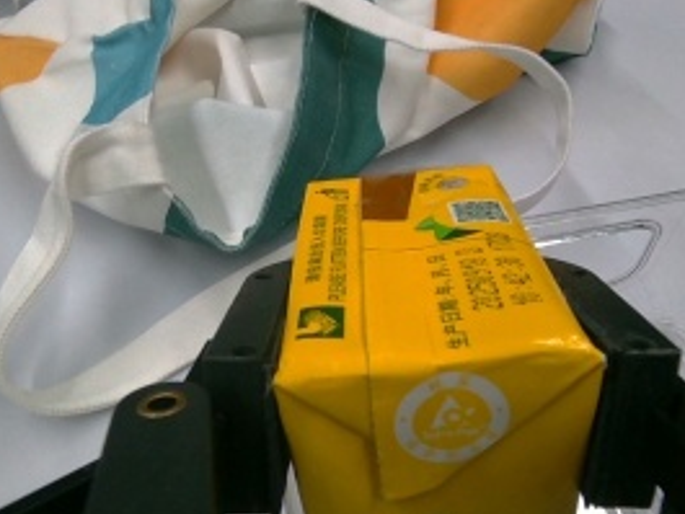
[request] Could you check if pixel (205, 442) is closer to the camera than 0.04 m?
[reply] no
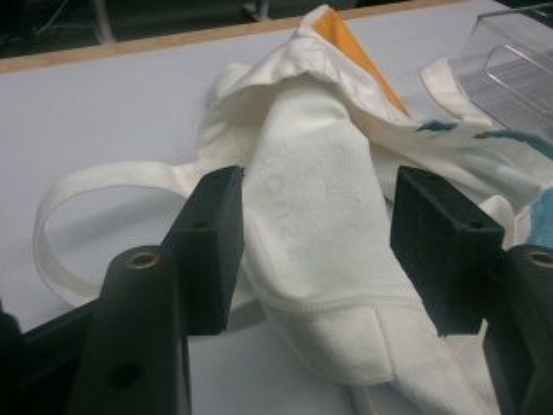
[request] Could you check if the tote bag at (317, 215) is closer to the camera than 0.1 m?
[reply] no
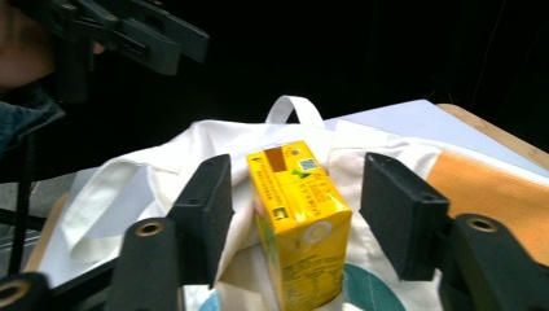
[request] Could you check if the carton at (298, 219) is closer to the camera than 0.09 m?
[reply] no
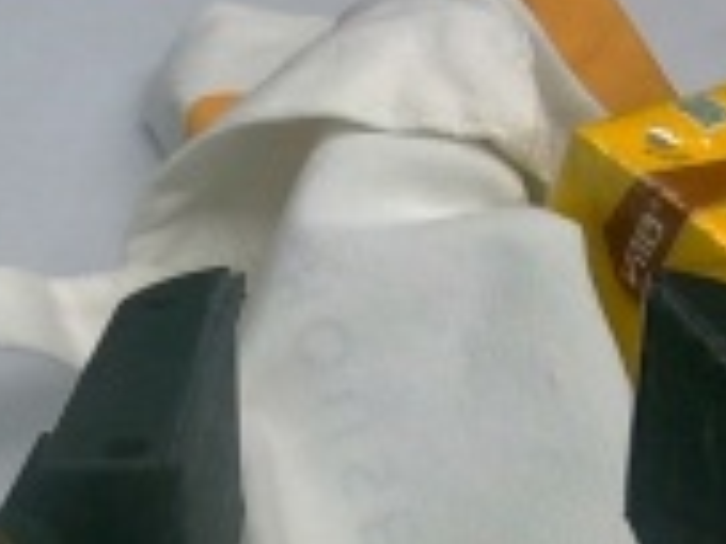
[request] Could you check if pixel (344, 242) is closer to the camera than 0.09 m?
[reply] no
